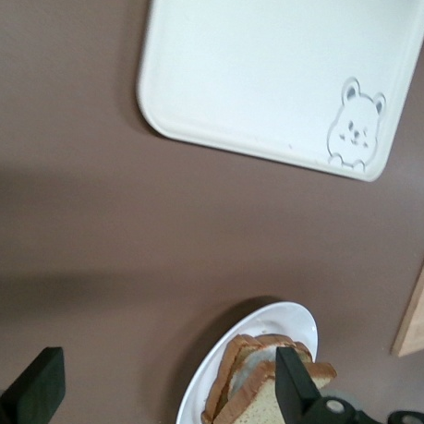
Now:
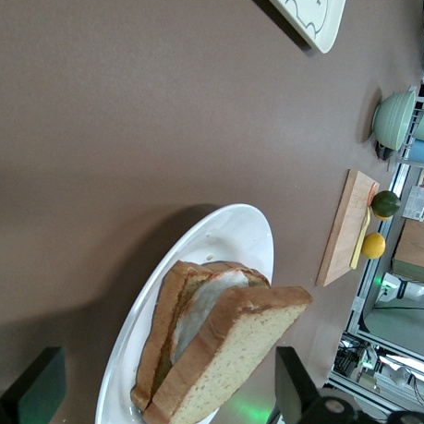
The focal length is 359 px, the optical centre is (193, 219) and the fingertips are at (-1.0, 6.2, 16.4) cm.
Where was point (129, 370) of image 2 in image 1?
[201, 400]
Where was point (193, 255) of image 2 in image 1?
[252, 329]
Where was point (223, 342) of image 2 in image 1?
[256, 394]
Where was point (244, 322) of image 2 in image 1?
[271, 384]
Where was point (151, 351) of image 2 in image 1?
[215, 390]
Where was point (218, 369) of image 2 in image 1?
[256, 412]
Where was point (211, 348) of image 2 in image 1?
[248, 397]
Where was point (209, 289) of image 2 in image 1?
[256, 356]
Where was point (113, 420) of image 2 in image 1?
out of view
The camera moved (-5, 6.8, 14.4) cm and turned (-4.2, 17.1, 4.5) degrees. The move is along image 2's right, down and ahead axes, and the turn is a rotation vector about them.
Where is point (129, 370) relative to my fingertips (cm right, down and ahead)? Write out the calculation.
In image 1: (201, 400)
Lens distortion: small
Without the rotation = (201, 400) rotated by (4.2, -17.1, -4.5) degrees = (106, 376)
Parallax in x = 106 - 129 = -23 px
Pixels from centre = 106 - 193 = -87 px
Depth = (focal length · move right - pixels from centre · move ahead) / parallax = (359 · (-5) - (-87) · 14.4) / (-23) = (-1795 - (-1252.8)) / (-23) = -542.2 / (-23) = 23.6 cm
Right of the camera = (x - centre x) · depth / focal length = (129 - 193) · 23.6 / 359 = -4.2 cm
Down from the camera = (y - centre y) · depth / focal length = (370 - 219) · 23.6 / 359 = 9.9 cm
Offset = (right, down, depth) - fingertips = (-4.2, 9.9, 23.6) - (-1.0, 6.2, 16.4) = (-3.2, 3.7, 7.2) cm
Would the fingertips close on that exact spot? no
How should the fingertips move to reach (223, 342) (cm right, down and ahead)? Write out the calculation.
In image 1: (256, 394)
Lens distortion: small
Without the rotation = (256, 394) rotated by (4.2, -17.1, -4.5) degrees = (160, 359)
Parallax in x = 160 - 223 = -63 px
Pixels from centre = 160 - 193 = -33 px
Depth = (focal length · move right - pixels from centre · move ahead) / parallax = (359 · (-5) - (-33) · 14.4) / (-63) = (-1795 - (-475.2)) / (-63) = -1319.8 / (-63) = 20.9 cm
Right of the camera = (x - centre x) · depth / focal length = (223 - 193) · 20.9 / 359 = 1.7 cm
Down from the camera = (y - centre y) · depth / focal length = (342 - 219) · 20.9 / 359 = 7.2 cm
Offset = (right, down, depth) - fingertips = (1.7, 7.2, 20.9) - (-1.0, 6.2, 16.4) = (2.7, 1.0, 4.5) cm
Would the fingertips close on that exact spot? no
